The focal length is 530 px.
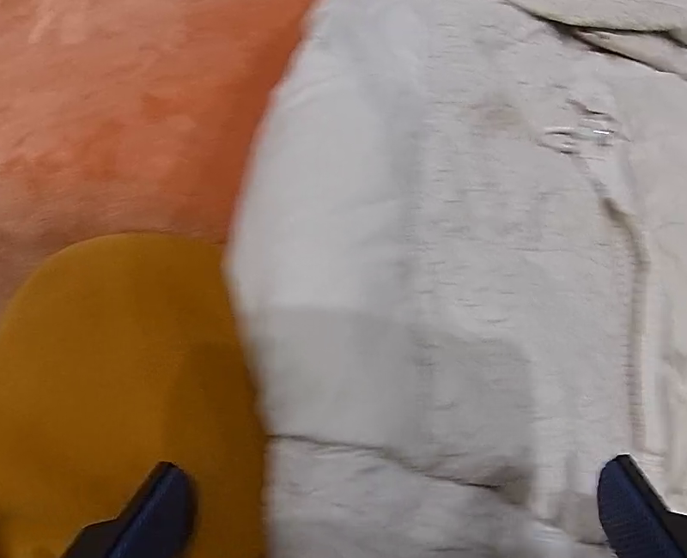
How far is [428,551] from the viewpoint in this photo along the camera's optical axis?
0.10 metres

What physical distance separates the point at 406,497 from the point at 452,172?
0.354 ft

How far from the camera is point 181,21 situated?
0.24m

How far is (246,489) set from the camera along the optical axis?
0.428 ft

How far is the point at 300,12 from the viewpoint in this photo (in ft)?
0.84

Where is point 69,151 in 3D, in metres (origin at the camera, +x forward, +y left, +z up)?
(0.201, 0.118, 0.056)

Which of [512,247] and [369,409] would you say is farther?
[512,247]

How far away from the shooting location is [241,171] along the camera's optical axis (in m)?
0.21

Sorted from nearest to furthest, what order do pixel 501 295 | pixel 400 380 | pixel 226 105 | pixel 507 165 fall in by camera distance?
pixel 400 380 < pixel 501 295 < pixel 507 165 < pixel 226 105

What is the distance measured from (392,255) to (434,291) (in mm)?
15

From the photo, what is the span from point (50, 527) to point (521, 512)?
4.88 inches

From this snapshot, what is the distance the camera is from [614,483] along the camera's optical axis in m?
0.09

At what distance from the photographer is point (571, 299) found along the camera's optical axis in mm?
169

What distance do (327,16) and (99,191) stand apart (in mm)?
118

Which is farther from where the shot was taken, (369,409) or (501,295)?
(501,295)

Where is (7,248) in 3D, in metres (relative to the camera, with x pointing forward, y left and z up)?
(0.215, 0.160, 0.017)

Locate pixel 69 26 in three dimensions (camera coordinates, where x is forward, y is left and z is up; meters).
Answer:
(0.232, 0.148, 0.136)

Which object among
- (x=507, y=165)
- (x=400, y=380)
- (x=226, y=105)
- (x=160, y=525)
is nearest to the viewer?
(x=160, y=525)

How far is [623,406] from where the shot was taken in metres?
0.16

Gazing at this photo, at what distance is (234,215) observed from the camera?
0.660 ft

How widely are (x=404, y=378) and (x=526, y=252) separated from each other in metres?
0.08

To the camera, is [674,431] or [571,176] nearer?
[674,431]

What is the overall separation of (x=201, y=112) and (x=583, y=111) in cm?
17.0
